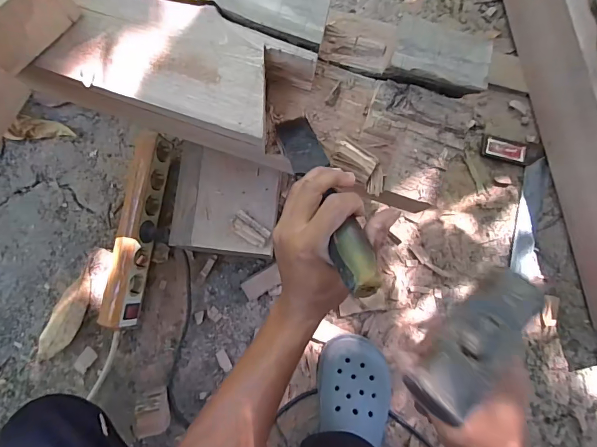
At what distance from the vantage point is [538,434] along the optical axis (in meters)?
0.662

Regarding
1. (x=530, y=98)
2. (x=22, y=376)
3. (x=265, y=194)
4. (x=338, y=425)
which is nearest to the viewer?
(x=265, y=194)

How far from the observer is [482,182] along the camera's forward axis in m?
0.722

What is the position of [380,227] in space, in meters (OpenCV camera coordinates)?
(0.069, 0.003, 0.332)

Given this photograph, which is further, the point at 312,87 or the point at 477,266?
the point at 477,266

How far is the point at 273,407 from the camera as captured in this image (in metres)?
0.354

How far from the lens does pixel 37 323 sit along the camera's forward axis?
668 millimetres

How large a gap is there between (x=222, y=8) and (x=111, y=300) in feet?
1.569

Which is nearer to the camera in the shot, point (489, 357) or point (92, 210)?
point (489, 357)

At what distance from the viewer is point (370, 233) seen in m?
0.333

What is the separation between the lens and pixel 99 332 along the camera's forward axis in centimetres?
67.0

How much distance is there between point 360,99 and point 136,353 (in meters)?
0.550

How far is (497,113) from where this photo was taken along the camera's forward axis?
29.31 inches

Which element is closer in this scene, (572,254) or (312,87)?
(312,87)

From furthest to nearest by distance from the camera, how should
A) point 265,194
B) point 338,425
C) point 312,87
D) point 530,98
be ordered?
1. point 530,98
2. point 338,425
3. point 265,194
4. point 312,87

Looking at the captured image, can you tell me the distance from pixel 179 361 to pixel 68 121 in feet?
1.586

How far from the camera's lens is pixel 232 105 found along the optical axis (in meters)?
0.390

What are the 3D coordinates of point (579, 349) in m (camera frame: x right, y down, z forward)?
(0.472, 0.211, 0.675)

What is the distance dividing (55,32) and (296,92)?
256mm

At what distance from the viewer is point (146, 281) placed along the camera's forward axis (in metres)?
0.669

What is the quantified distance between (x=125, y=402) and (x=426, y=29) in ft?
2.315

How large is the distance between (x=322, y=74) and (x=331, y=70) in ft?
0.038

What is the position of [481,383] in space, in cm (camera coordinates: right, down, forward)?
(9.2, 8.1, 20.3)
